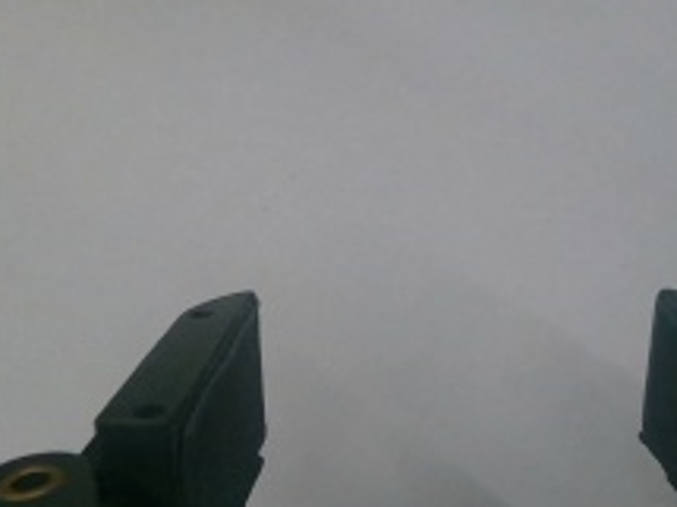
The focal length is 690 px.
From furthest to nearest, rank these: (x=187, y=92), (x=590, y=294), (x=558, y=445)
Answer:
(x=187, y=92) > (x=590, y=294) > (x=558, y=445)

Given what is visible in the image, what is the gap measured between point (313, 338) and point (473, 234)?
0.05 m

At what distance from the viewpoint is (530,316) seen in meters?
0.15

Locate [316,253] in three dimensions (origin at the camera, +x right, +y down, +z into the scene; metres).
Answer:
(-0.005, 0.000, 0.167)

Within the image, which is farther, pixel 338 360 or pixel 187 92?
pixel 187 92

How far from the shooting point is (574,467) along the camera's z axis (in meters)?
0.13

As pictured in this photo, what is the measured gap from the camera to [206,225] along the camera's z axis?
175 mm

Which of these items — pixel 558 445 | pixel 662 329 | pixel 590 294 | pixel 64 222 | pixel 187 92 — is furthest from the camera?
pixel 187 92

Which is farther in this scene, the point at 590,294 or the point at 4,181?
the point at 4,181

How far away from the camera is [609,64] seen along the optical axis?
20.9 cm

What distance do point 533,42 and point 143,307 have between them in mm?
146

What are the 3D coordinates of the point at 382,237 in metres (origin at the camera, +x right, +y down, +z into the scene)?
(0.011, -0.004, 0.169)

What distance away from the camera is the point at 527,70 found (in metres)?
0.21

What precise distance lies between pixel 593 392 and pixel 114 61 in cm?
17.5

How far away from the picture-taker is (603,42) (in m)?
0.22

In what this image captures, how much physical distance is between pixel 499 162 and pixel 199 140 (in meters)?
0.08

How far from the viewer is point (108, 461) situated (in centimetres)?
6.9

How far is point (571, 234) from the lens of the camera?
0.17 m

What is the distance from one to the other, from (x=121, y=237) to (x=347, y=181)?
2.32 inches

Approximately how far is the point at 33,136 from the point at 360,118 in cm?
9.3

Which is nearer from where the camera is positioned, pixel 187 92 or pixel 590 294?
pixel 590 294

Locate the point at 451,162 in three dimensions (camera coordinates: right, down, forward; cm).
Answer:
(3.1, -2.4, 18.5)

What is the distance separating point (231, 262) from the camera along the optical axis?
16.7 centimetres
